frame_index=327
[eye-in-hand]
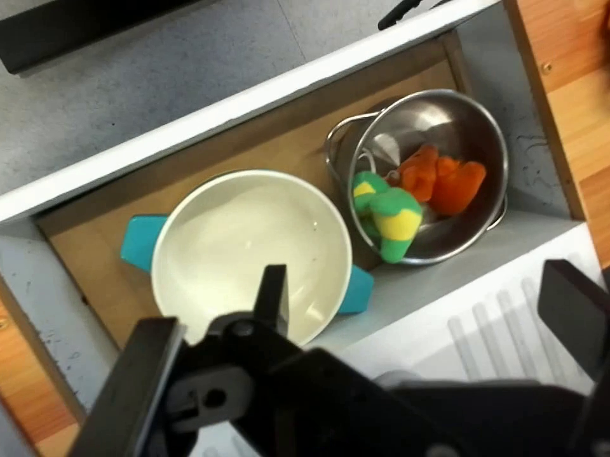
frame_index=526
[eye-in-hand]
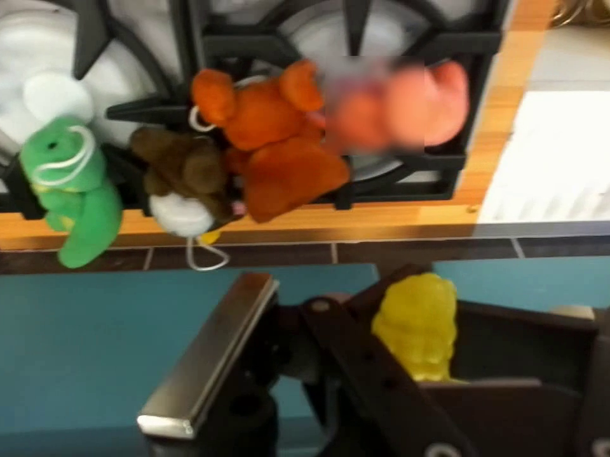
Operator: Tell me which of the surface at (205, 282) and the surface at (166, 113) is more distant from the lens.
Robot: Probably the surface at (205, 282).
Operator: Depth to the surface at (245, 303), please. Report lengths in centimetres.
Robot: That's 12.2 cm.
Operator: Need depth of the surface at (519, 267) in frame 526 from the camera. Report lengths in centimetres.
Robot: It's 27.5 cm away.
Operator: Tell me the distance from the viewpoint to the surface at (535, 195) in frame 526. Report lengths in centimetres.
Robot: It's 30.7 cm away.
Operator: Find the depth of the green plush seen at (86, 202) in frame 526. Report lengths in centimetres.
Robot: Roughly 25.9 cm.
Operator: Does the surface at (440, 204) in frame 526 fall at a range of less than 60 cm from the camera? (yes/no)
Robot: Yes.
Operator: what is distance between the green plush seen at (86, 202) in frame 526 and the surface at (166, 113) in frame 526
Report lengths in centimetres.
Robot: Looks like 7.1 cm.
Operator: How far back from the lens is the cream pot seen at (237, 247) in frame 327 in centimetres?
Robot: I'd say 35.0 cm.
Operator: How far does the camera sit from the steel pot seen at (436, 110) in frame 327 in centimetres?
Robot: That's 32.0 cm.
